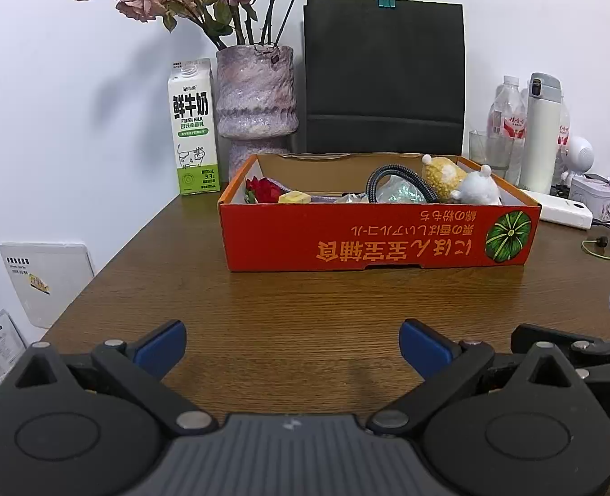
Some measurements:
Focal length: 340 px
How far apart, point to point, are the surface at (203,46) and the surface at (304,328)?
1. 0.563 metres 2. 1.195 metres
1
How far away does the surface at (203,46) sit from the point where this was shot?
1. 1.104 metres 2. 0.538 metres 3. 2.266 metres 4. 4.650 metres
2
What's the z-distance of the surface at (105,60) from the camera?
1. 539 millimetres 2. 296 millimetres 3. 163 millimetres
1
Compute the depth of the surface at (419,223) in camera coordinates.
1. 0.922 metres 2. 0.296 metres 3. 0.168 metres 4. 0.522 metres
2
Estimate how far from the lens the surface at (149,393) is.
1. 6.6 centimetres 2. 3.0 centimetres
1
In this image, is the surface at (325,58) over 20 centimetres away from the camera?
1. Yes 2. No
1
